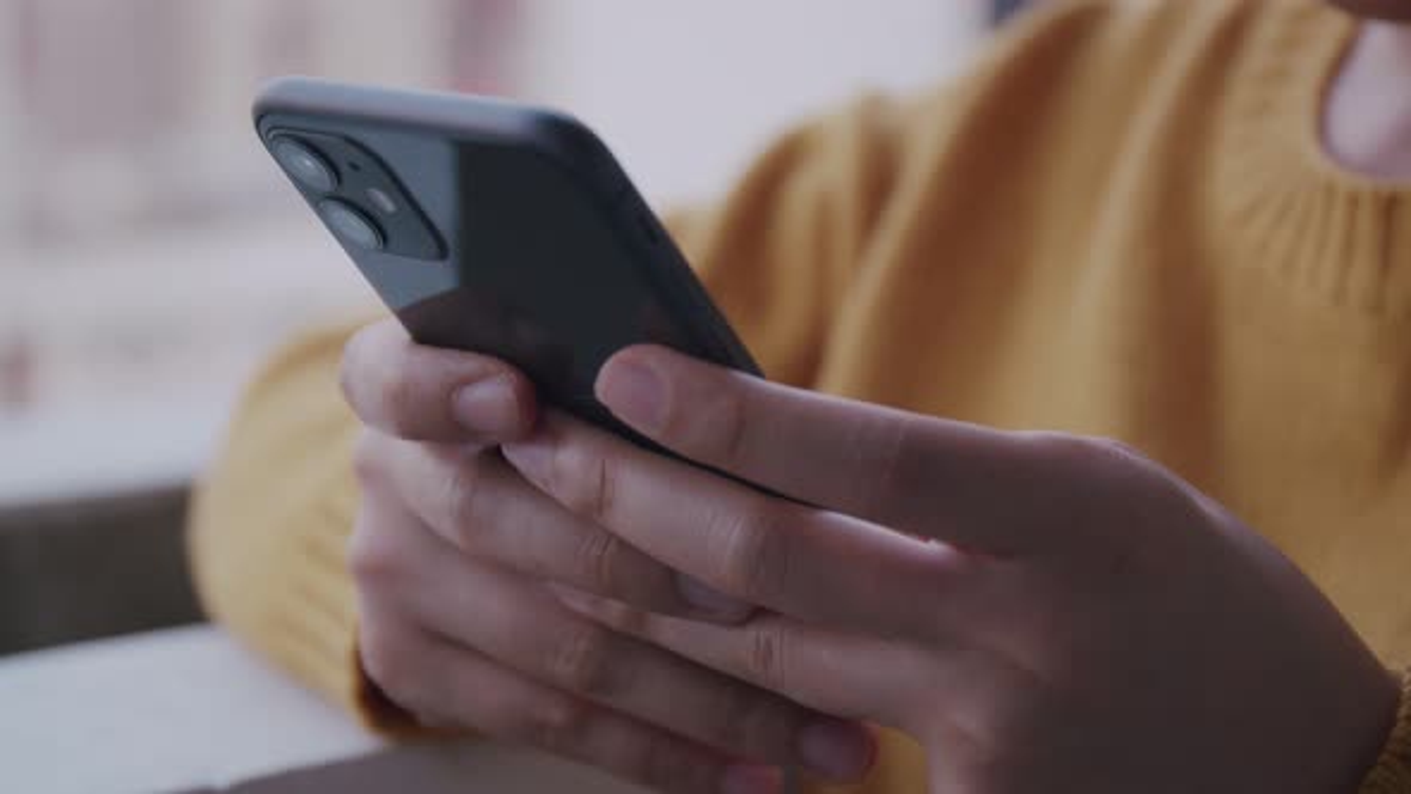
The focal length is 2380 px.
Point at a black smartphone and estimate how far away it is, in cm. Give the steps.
Location: (493, 230)
Edges: (259, 96), (756, 374)
Span in the image = √((756 − 259)² + (374 − 96)²) = 569 px
Actual span ≈ 10.3 cm
Distance = focal length × actual span ÷ span in the image = 2380 × 10.3 ÷ 569 = 43.1 cm
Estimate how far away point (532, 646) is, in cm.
50.7
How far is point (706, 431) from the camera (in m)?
0.415
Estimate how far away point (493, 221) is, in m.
0.429
